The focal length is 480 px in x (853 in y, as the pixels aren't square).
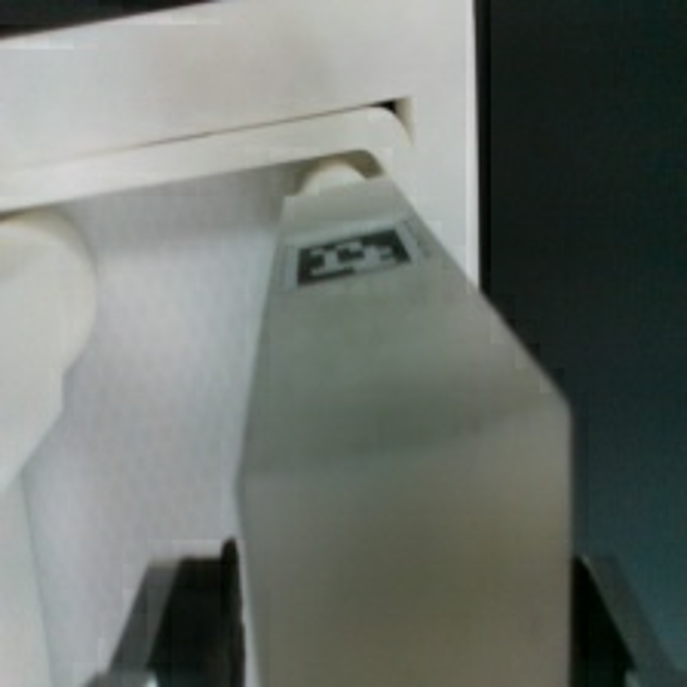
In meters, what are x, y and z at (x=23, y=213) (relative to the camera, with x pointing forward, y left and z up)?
(0.149, 0.100, 0.022)

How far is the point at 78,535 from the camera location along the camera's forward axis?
190 millimetres

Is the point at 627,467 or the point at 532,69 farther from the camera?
the point at 627,467

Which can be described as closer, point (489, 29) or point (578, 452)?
point (489, 29)

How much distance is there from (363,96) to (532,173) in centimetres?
7.8

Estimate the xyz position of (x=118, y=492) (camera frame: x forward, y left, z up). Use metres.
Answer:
(0.188, 0.089, -0.034)

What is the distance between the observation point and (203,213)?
0.575ft

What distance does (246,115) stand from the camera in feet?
0.482

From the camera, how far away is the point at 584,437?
0.209 meters

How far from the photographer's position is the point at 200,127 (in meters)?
0.146

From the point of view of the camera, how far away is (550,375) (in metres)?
0.203

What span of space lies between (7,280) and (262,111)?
71mm

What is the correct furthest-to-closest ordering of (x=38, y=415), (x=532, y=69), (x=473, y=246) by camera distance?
(x=532, y=69)
(x=473, y=246)
(x=38, y=415)

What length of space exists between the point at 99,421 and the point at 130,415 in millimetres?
11

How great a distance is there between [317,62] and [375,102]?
1.9cm

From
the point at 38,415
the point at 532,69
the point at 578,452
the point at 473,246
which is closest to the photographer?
the point at 38,415

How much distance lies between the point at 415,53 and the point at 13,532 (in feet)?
0.574

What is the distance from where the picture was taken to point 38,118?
0.141 metres

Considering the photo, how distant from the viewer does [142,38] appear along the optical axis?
0.461ft

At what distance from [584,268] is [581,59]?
0.046 meters

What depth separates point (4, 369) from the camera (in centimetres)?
11.9

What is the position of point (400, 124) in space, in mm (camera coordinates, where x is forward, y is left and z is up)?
(152, -16, 38)
